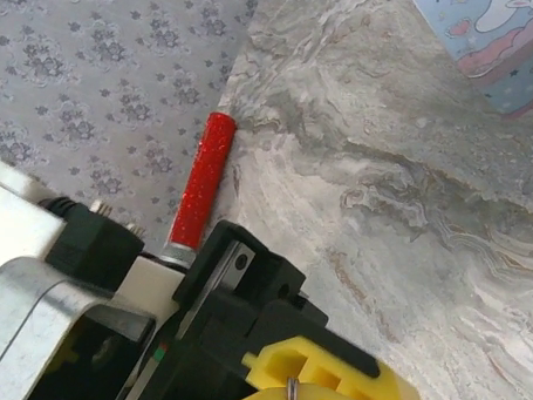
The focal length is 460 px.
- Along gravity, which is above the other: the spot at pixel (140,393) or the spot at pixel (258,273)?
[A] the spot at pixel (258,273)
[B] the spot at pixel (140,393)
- [B] the spot at pixel (140,393)
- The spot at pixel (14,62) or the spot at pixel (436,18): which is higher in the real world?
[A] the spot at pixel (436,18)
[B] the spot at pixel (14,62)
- [B] the spot at pixel (14,62)
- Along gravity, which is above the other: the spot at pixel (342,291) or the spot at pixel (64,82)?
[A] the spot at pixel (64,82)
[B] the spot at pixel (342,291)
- [A] the spot at pixel (64,82)
